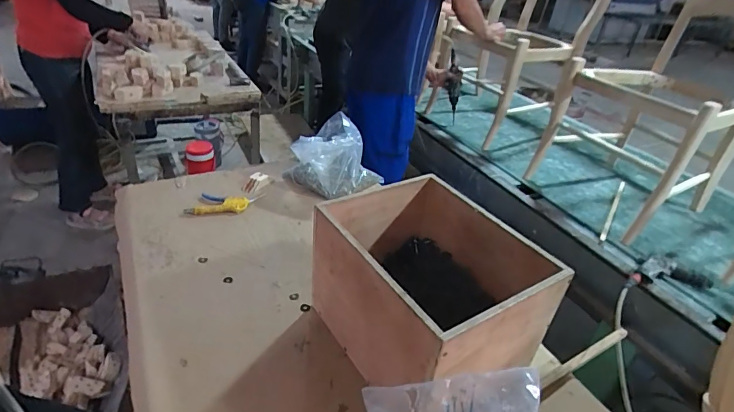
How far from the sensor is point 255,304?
2.734 ft

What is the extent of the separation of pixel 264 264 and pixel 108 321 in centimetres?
116.5

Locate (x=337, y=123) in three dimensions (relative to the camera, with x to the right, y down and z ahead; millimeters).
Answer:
(-90, -250, 1278)

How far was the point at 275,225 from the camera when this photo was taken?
1.054 m

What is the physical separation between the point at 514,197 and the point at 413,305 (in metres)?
1.133

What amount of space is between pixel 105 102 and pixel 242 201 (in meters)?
1.077

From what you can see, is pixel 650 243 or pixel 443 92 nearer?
pixel 650 243

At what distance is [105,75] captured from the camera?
5.785 ft

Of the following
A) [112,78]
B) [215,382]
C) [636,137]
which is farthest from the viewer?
[112,78]

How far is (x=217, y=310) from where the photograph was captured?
0.815 m

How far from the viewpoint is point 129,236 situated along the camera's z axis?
98.4 centimetres

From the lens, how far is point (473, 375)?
0.521 m

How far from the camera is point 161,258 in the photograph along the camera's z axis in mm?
924

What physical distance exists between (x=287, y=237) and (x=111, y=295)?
112.2 centimetres

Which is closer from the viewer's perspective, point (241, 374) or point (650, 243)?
point (241, 374)

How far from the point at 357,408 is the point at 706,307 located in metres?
1.006

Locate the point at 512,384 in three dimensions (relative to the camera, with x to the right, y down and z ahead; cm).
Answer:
(17.7, 21.8, 51.4)

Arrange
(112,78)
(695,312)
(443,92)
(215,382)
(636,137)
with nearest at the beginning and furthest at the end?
(215,382), (695,312), (636,137), (112,78), (443,92)

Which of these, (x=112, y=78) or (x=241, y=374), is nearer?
(x=241, y=374)

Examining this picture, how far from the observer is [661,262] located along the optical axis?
1.192 m

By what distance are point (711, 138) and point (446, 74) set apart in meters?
0.967

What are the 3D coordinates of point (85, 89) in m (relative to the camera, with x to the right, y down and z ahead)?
(-1.563, -0.649, 2.340)

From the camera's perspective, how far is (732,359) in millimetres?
653
